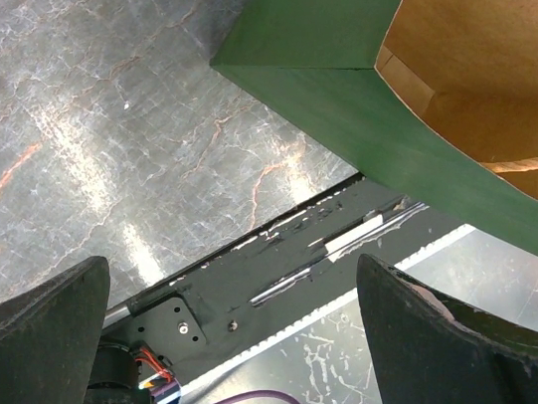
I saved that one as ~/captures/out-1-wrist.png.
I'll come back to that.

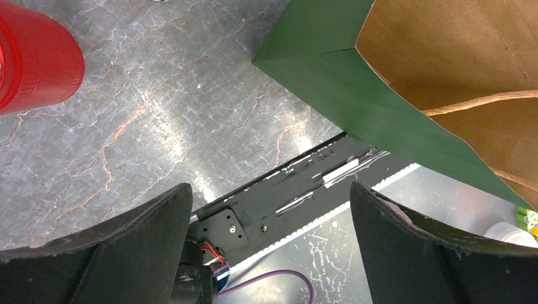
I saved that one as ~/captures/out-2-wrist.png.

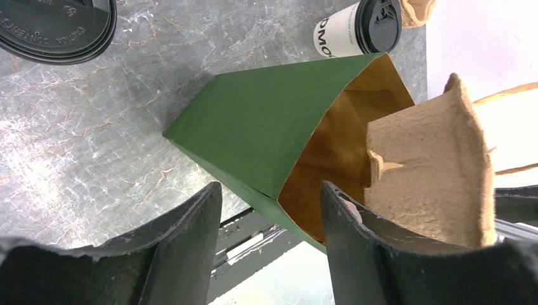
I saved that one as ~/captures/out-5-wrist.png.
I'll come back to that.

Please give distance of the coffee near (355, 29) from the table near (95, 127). roughly 355 mm
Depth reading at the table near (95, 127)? roughly 314 mm
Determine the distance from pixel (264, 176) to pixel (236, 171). roughly 29 mm
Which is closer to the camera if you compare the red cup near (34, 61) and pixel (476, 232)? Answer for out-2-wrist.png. the red cup near (34, 61)
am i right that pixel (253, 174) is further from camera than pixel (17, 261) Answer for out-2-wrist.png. yes
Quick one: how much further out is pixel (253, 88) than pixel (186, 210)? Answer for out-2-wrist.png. roughly 255 mm
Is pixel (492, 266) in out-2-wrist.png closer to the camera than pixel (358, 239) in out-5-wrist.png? yes
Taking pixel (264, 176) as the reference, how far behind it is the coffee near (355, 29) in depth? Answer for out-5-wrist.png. roughly 223 mm
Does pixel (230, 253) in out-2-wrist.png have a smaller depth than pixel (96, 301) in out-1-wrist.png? no
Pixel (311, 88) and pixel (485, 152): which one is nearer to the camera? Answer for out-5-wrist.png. pixel (485, 152)
